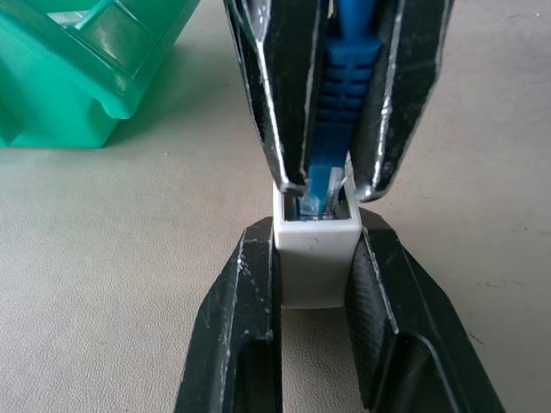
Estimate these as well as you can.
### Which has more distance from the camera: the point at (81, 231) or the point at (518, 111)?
The point at (518, 111).

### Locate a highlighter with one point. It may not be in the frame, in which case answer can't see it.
can't see it

